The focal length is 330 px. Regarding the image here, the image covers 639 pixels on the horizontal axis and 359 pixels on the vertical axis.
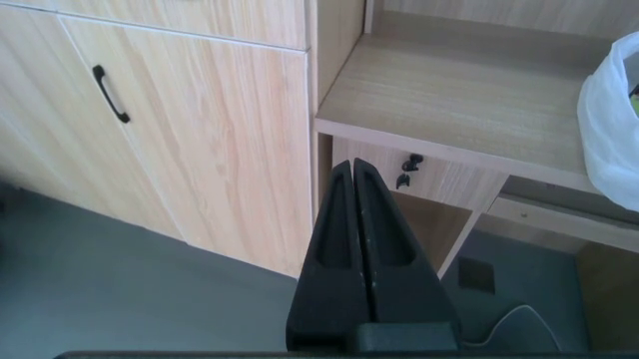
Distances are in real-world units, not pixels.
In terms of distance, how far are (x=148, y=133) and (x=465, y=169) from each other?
0.583m

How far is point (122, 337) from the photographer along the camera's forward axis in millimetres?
800

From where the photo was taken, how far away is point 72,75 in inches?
23.01

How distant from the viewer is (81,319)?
0.825 meters

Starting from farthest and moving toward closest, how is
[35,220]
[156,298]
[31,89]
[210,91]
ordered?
[35,220], [156,298], [31,89], [210,91]

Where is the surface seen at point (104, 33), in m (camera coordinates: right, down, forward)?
(-0.329, -0.238, 0.505)

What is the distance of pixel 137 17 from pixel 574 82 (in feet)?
2.400

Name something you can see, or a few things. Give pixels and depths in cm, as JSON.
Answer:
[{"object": "bag", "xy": [609, 110], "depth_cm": 40.4}]

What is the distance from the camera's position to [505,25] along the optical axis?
68.7 cm

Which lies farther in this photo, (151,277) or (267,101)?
(151,277)

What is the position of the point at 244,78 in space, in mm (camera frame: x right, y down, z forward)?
(-109, -163, 496)

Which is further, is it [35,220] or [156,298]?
[35,220]

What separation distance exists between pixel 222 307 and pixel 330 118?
59.8 cm

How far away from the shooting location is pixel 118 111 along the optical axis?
615mm

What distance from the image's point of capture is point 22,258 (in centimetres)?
92.6

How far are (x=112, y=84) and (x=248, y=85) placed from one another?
10.45 inches

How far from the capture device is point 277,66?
18.47 inches

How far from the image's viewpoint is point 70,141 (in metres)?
0.734
